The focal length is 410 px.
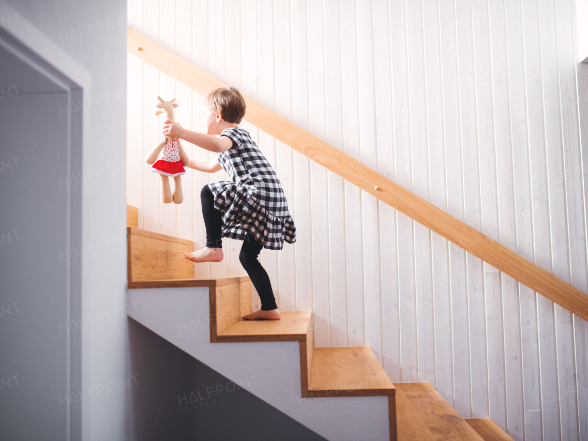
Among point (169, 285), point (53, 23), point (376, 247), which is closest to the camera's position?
point (53, 23)

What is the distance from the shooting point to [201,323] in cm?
137

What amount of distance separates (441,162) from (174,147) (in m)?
1.27

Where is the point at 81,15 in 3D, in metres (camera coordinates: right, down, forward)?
(-0.65, -0.63, 1.26)

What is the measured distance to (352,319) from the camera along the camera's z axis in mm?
1968

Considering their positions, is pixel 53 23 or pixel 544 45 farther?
pixel 544 45

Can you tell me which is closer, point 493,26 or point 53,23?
point 53,23

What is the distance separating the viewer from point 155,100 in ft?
6.89

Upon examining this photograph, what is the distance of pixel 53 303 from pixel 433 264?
5.17 feet

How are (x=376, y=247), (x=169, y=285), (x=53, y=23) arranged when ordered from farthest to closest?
(x=376, y=247), (x=169, y=285), (x=53, y=23)

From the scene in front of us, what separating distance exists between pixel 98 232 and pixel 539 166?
196cm

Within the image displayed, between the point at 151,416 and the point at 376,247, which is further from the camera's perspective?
the point at 376,247

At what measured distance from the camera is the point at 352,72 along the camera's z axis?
2078mm

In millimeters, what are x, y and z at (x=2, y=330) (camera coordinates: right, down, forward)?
(-817, 309, 1152)

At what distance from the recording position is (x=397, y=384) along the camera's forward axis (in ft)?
6.27

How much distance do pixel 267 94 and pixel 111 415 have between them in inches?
61.0

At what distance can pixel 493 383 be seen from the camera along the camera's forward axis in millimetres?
1914

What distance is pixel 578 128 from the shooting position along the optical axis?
1998mm

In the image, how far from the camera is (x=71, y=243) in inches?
46.1

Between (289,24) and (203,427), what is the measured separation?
2.06m

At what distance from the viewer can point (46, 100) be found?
47.2 inches

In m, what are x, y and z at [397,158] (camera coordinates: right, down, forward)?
(0.52, -0.31, 2.04)

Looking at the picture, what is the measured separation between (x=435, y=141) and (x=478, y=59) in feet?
1.54
